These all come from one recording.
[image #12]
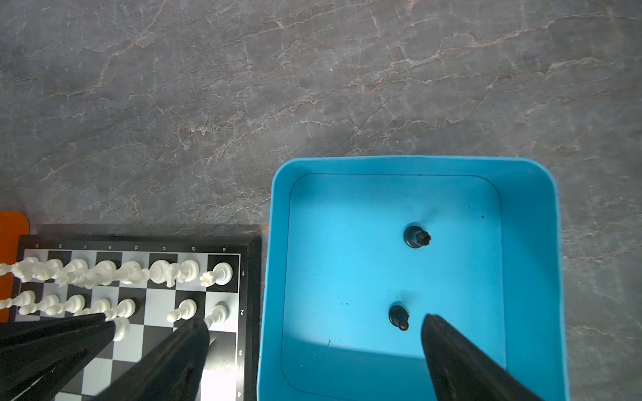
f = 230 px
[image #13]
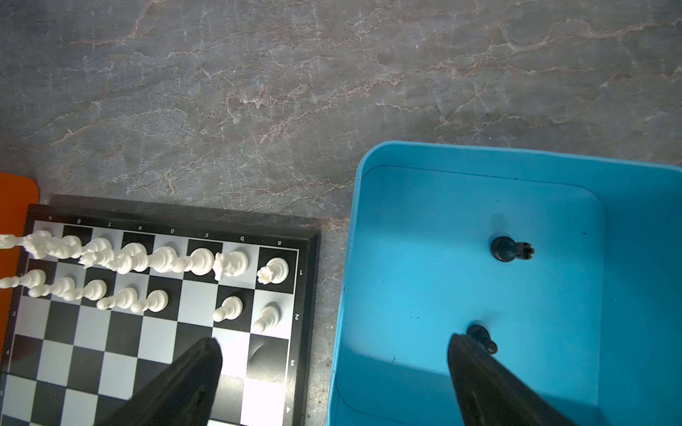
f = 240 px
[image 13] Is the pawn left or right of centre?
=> left
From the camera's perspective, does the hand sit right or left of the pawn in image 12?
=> right
